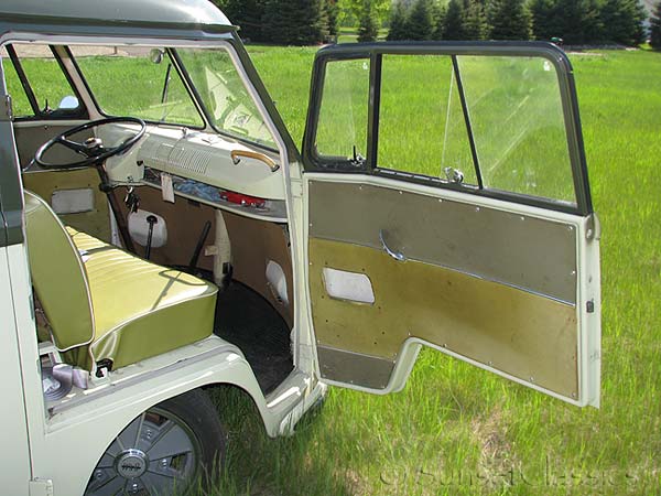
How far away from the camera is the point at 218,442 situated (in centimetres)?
262

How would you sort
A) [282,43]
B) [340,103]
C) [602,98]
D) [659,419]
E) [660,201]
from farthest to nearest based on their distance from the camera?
[282,43], [602,98], [660,201], [659,419], [340,103]

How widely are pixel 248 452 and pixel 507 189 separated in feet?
5.03

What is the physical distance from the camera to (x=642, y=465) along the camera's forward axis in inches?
117

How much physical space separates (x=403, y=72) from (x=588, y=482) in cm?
178

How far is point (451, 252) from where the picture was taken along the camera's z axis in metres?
2.44

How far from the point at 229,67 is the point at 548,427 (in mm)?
2187

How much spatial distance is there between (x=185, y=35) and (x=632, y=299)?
3380mm

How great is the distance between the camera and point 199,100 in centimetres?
378

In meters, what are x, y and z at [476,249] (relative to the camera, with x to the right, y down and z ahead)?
(0.49, 0.01, 2.38)

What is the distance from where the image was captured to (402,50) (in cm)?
244

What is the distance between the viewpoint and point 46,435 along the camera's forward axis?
2.13m

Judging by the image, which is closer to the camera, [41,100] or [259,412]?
[259,412]

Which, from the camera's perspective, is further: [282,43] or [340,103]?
[282,43]

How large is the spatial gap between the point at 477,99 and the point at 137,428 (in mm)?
1624

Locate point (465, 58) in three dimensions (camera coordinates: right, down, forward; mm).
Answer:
(442, -619, 2326)

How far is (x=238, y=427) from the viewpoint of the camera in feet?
10.2

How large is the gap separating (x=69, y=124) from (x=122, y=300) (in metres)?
2.06

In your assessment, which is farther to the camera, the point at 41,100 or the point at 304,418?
the point at 41,100

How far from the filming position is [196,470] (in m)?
2.64

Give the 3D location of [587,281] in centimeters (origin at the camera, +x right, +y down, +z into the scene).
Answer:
(79, 10, 217)

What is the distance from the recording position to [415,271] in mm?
2543

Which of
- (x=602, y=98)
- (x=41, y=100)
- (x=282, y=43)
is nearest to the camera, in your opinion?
(x=41, y=100)
